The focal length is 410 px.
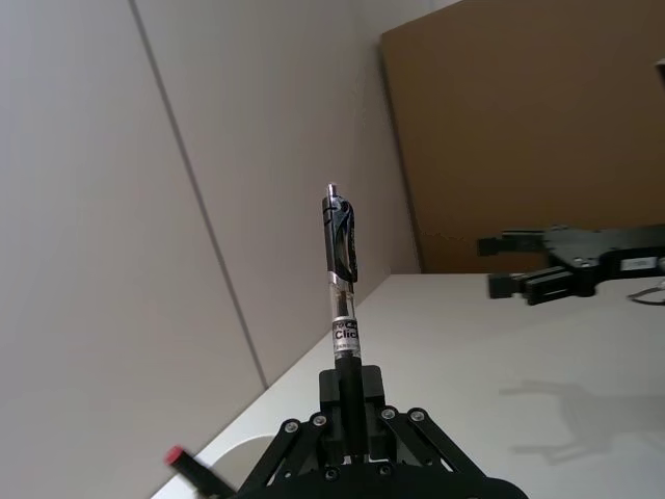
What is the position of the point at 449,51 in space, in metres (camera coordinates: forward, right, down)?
(0.804, 0.228, -0.379)

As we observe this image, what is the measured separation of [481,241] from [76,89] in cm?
44.0

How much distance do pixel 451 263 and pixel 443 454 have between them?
87.1cm

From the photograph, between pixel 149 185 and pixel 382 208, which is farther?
pixel 382 208

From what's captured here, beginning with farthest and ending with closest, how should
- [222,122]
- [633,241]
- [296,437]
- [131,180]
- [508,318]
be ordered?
[508,318] → [222,122] → [131,180] → [633,241] → [296,437]

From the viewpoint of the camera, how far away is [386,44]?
873mm

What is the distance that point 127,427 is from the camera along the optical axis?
440 mm

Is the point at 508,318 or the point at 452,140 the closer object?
the point at 508,318

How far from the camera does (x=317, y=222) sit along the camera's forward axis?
2.390 ft

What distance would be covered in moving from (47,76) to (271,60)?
33.3 cm

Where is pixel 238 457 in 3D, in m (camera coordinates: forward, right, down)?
(0.336, -0.079, 0.177)

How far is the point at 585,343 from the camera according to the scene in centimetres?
53.7

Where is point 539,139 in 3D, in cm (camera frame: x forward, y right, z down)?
(76.5, 38.7, -19.5)

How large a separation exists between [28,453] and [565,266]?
48.5 cm

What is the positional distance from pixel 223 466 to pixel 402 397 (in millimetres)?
261

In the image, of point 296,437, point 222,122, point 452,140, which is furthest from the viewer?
point 452,140

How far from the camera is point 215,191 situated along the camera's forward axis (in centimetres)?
55.9

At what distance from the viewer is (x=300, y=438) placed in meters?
0.142

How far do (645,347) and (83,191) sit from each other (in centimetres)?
67.6

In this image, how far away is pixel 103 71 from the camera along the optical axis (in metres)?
0.445

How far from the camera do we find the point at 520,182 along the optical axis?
813 mm

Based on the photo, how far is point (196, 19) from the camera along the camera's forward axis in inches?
21.34
